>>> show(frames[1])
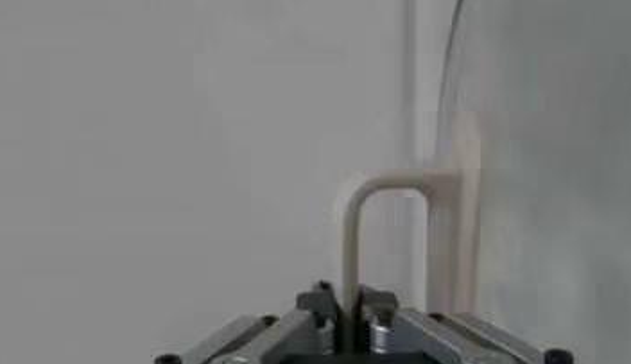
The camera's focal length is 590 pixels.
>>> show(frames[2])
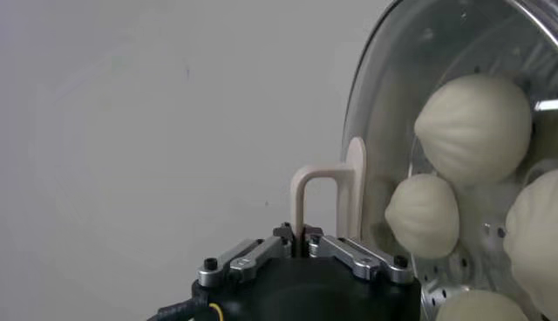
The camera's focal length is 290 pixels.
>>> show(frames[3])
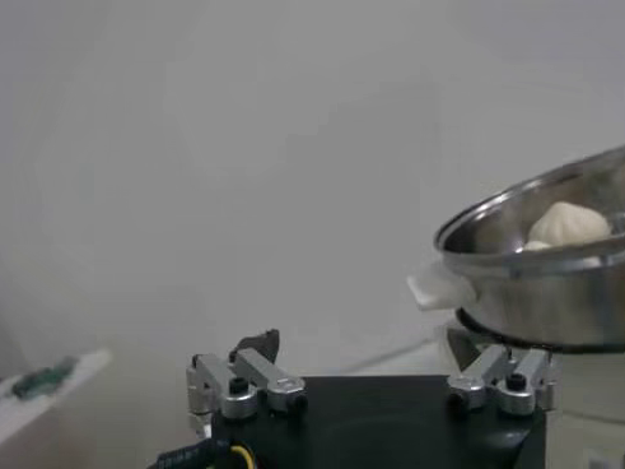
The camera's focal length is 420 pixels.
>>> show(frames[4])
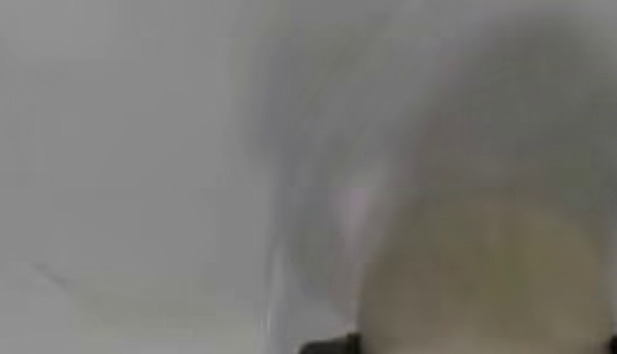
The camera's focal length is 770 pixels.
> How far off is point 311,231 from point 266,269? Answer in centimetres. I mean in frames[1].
5.9
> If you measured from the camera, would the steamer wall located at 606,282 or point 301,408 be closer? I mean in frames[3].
point 301,408
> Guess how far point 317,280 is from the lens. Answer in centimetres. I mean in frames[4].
24.6
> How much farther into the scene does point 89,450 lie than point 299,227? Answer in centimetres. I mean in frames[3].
10.7
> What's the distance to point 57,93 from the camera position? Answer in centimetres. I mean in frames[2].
48.8
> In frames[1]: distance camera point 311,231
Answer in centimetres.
58.5
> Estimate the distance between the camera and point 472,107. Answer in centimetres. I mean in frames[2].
18.3
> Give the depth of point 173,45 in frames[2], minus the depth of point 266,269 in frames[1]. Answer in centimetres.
-10.3
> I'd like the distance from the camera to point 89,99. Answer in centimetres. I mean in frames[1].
51.8
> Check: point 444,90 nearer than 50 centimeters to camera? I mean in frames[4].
yes
